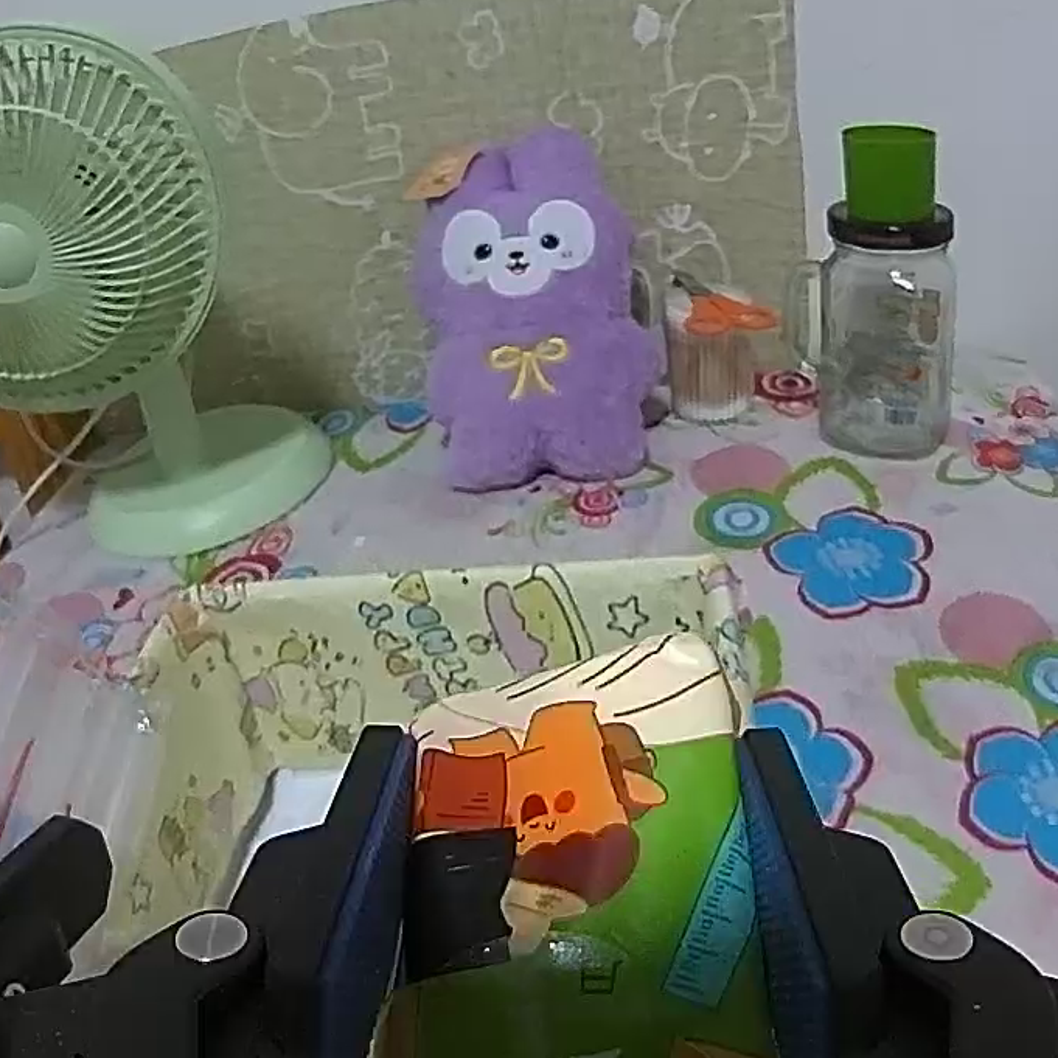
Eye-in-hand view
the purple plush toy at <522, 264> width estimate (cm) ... 12
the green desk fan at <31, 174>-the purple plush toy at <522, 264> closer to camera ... green desk fan
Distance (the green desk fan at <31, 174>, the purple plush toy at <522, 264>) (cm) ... 28
